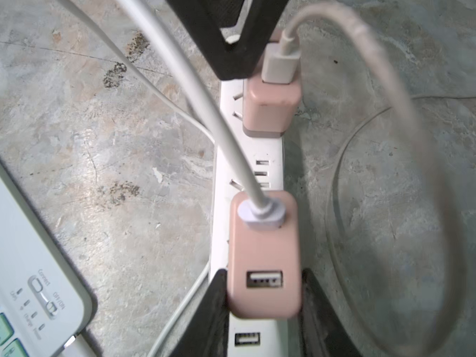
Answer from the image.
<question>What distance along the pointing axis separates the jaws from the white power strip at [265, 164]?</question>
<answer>The approach-axis offset between the TCP and the white power strip at [265, 164] is 5.0 cm.</answer>
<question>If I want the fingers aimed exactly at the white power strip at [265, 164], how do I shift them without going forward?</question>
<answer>In its own frame, the gripper should go toward the white power strip at [265, 164] by 0.3 cm right and 2.1 cm up.</answer>
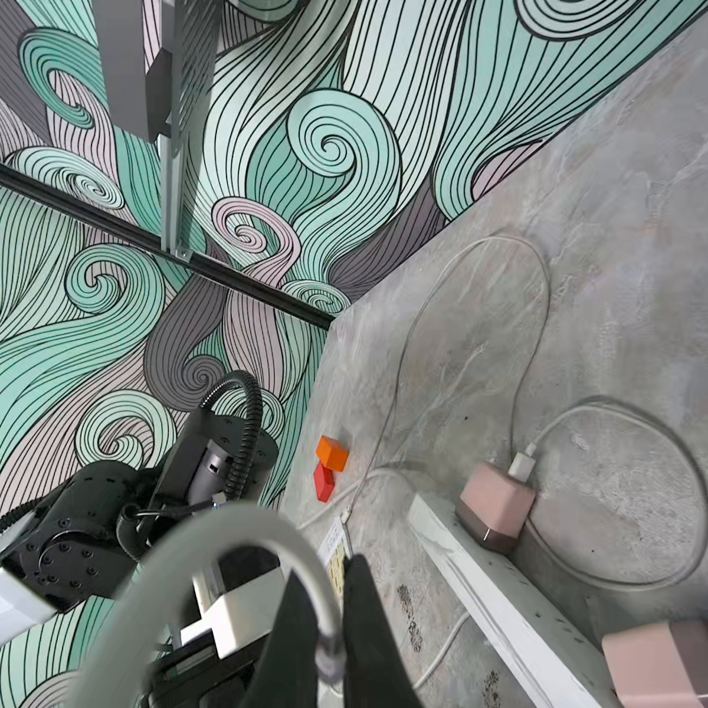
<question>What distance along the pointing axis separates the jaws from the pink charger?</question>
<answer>The approach-axis offset between the TCP and the pink charger is 13.3 cm.</answer>
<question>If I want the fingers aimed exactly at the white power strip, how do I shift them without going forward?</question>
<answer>In its own frame, the gripper should go toward the white power strip by 9.2 cm right and 13.1 cm down.</answer>
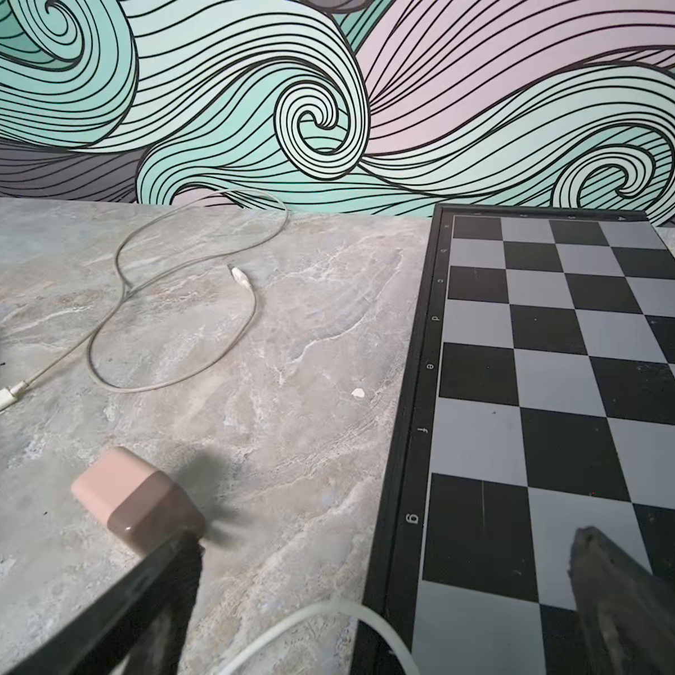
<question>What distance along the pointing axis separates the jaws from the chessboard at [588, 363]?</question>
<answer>The approach-axis offset between the TCP and the chessboard is 11.4 cm.</answer>
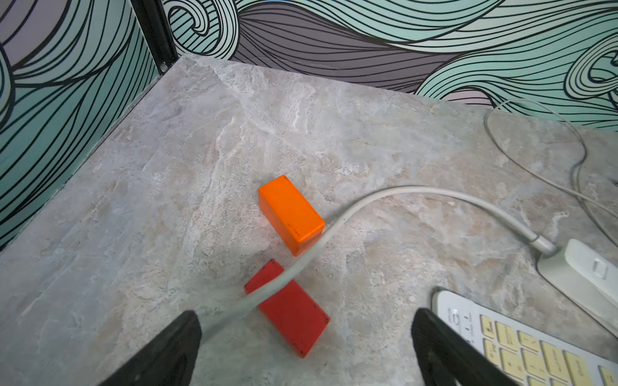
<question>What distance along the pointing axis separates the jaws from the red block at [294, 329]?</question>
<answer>The approach-axis offset between the TCP and the red block at [294, 329] is 3.2 cm.</answer>
